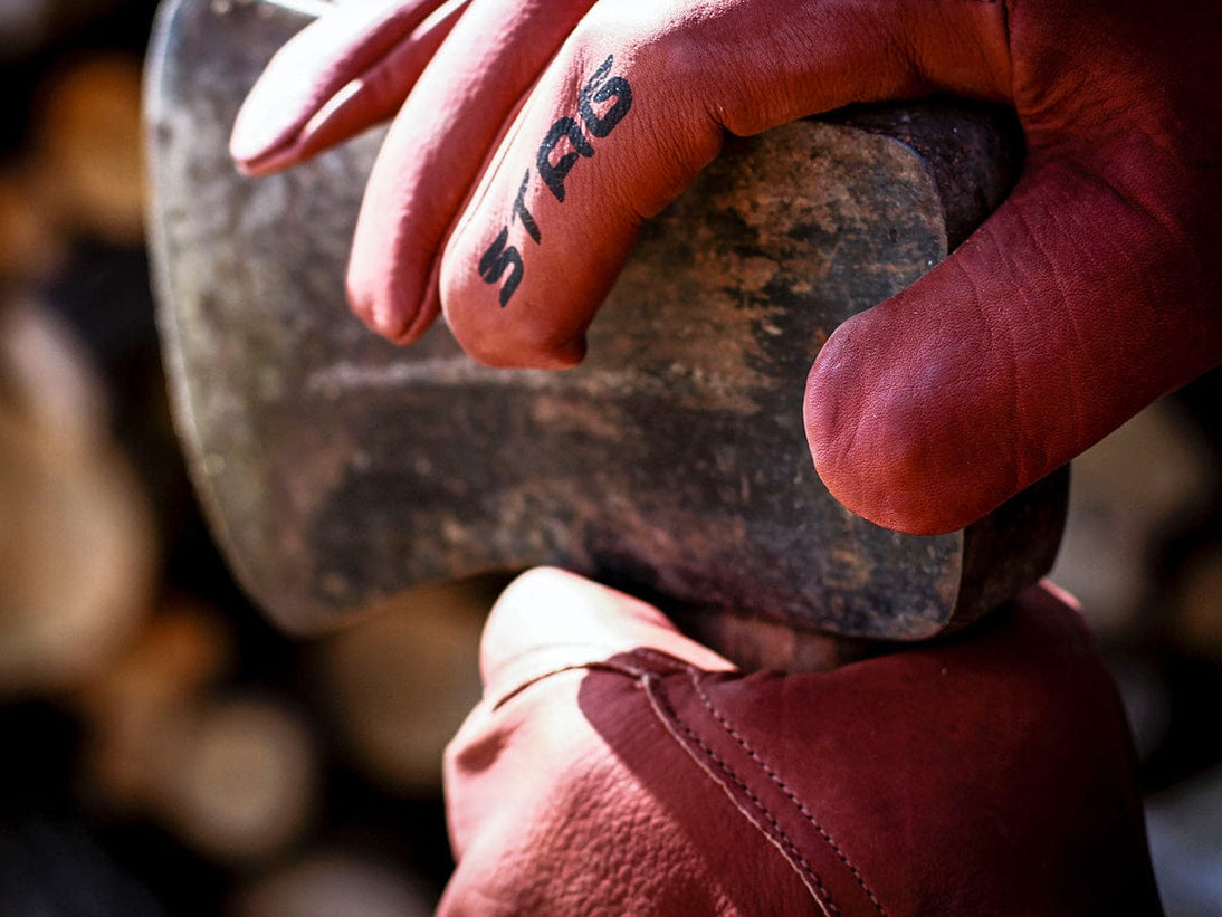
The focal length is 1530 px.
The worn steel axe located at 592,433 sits 317 millimetres from the camera.
